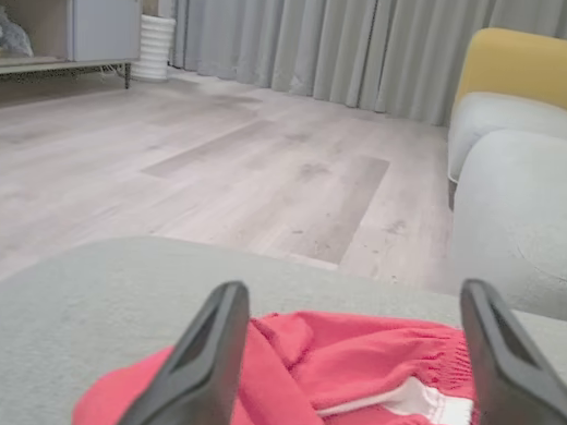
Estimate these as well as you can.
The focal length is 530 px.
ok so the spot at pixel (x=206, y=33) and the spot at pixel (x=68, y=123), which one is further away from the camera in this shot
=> The spot at pixel (x=206, y=33)
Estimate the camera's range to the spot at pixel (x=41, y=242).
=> Roughly 4.0 ft
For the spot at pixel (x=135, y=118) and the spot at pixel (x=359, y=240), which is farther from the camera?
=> The spot at pixel (x=135, y=118)
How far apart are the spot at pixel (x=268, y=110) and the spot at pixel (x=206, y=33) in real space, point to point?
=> Roughly 3.6 ft
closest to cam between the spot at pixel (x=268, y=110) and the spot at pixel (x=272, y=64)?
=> The spot at pixel (x=268, y=110)
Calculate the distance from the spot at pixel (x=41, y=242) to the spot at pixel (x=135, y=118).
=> Roughly 4.2 ft
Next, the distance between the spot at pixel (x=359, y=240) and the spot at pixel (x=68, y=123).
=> Roughly 4.3 ft
